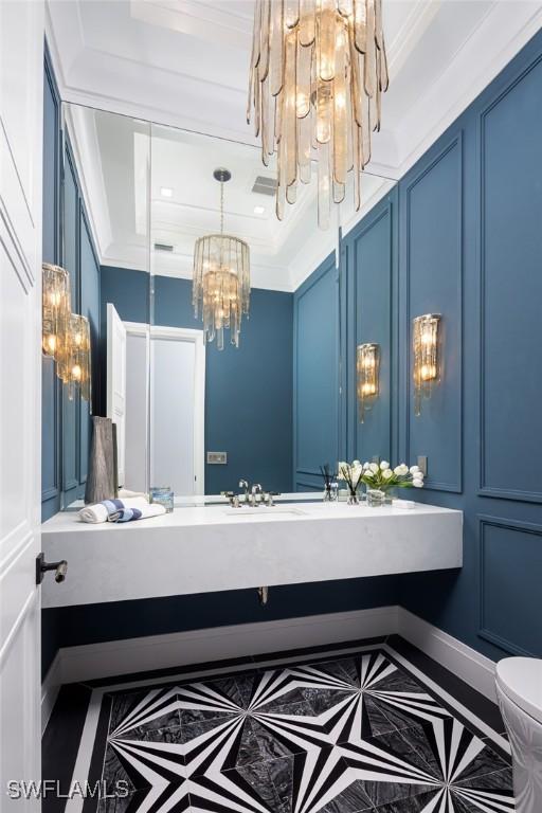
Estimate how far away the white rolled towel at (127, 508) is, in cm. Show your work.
Opposite edges: (78, 516), (165, 507)
Real span ~ 36.0 cm
Span in the image = sqrt((165 - 78)**2 + (516 - 507)**2) = 87 px
Focal length ~ 450 px
Distance from the camera = focal length * real span / span in the image = 450 * 36.0 / 87 = 186.2 cm
